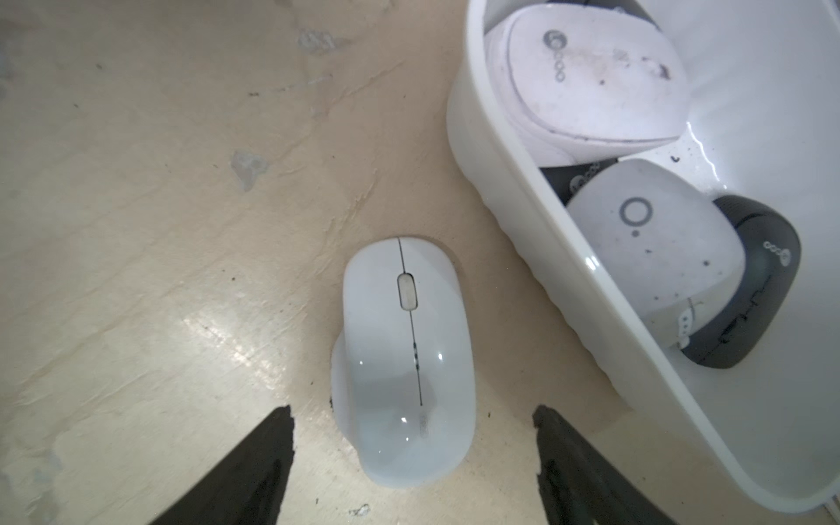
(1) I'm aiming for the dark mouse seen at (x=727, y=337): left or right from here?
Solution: Right
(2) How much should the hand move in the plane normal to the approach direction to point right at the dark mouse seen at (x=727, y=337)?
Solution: Right 17.9 centimeters, then down 2.5 centimeters
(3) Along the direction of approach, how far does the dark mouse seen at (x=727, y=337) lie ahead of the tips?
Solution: 7.1 centimeters
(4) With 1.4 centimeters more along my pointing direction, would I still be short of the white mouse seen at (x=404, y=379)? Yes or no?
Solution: Yes
